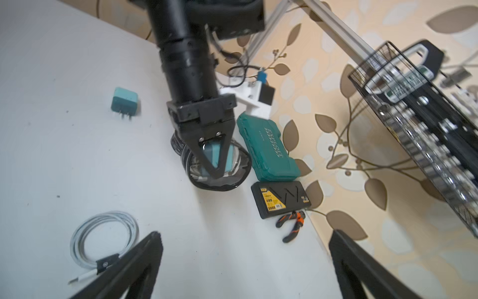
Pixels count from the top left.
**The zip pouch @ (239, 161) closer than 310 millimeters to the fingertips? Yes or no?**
yes

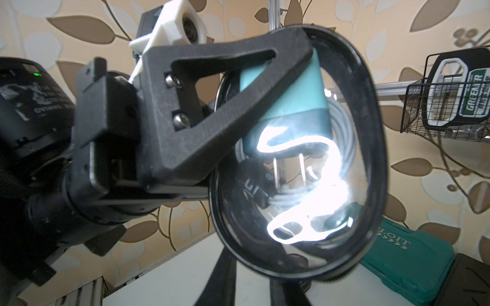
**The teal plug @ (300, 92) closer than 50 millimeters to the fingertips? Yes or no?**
no

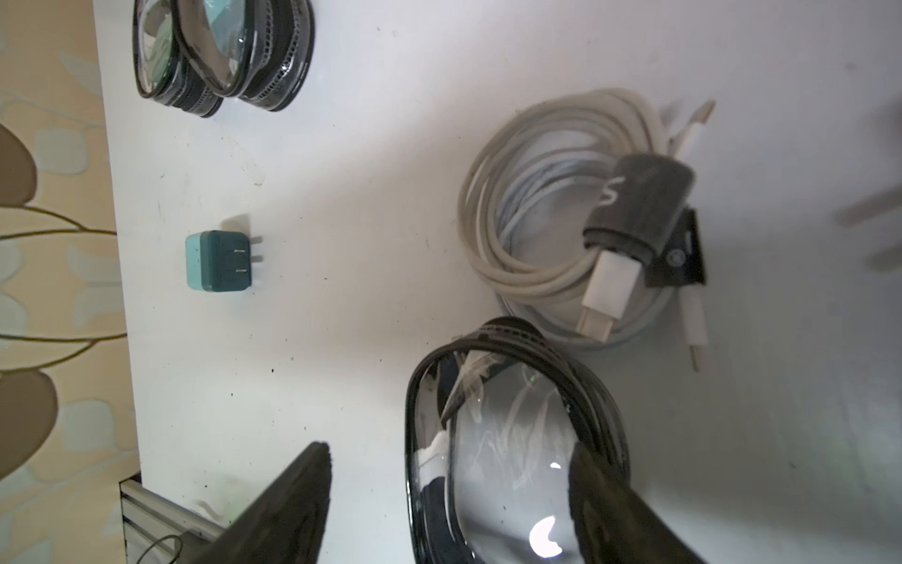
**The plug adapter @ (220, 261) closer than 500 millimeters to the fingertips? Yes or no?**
yes

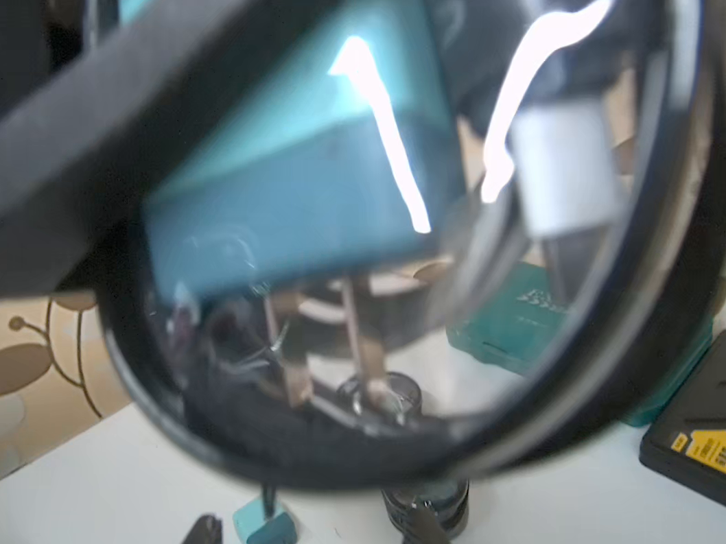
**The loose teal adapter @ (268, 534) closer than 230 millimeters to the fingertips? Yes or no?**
no

